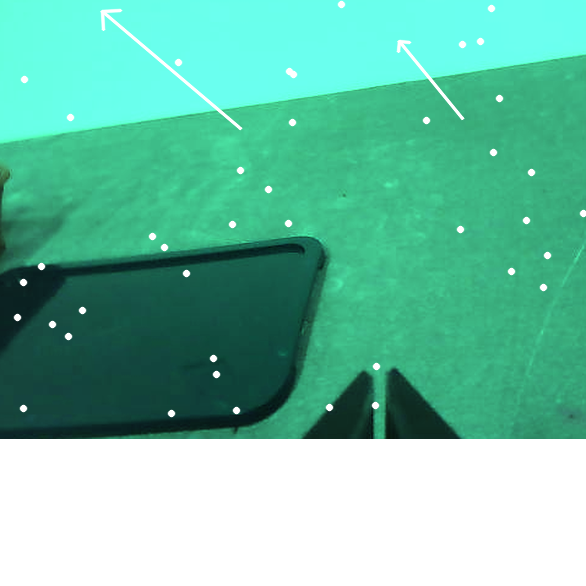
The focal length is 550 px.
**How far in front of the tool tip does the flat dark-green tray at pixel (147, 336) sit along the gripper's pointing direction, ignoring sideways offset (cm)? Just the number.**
19.7

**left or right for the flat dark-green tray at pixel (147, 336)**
left

